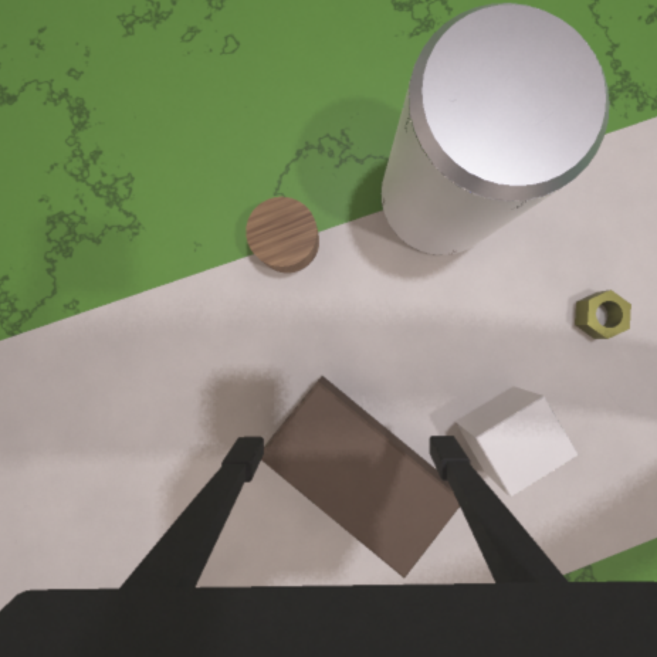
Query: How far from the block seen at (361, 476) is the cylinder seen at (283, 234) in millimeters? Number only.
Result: 135
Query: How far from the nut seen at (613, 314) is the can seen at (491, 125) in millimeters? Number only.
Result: 167
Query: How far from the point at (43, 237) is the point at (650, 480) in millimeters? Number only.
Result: 400
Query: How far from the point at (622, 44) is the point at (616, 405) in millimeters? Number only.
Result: 233
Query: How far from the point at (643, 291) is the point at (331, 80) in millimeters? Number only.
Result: 238
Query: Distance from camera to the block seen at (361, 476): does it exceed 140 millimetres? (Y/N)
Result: Y
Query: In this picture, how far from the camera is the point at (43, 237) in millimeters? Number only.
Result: 253
